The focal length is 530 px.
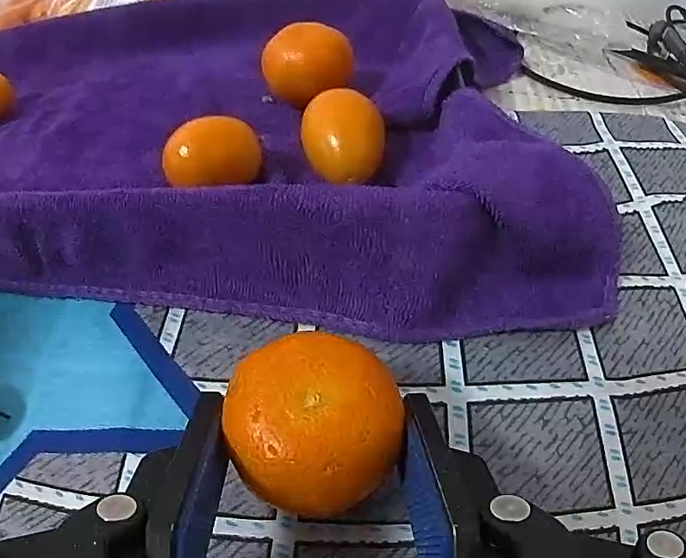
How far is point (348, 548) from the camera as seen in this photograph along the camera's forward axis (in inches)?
4.42

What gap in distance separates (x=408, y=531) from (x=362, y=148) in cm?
12.3

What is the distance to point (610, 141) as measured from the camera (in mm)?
212

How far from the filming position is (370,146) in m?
0.18

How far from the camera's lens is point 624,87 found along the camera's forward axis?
0.26m

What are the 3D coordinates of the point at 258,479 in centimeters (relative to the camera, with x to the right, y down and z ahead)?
(-1.6, 3.9, 9.8)

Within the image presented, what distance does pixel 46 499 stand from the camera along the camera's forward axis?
0.12 meters

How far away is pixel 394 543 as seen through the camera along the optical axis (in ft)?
0.37

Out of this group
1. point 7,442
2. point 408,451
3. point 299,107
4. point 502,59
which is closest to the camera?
point 408,451

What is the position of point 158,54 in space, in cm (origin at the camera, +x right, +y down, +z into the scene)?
(-11.3, -13.9, 29.4)

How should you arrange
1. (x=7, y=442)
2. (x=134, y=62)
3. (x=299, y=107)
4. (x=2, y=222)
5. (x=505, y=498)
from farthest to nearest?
1. (x=134, y=62)
2. (x=299, y=107)
3. (x=2, y=222)
4. (x=7, y=442)
5. (x=505, y=498)

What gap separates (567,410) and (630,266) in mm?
65

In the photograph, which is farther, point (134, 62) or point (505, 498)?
point (134, 62)

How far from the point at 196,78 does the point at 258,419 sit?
225 millimetres

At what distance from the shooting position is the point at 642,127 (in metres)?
0.22

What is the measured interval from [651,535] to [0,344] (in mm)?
191

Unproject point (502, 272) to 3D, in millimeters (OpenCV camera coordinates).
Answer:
(46, -2, 147)

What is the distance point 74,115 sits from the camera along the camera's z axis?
0.25 m

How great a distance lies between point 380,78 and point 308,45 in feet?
0.15

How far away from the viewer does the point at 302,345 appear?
0.11 meters

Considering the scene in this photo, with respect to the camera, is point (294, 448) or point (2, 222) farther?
point (2, 222)

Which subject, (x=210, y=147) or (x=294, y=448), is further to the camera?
(x=210, y=147)

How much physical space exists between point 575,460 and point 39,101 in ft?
1.05
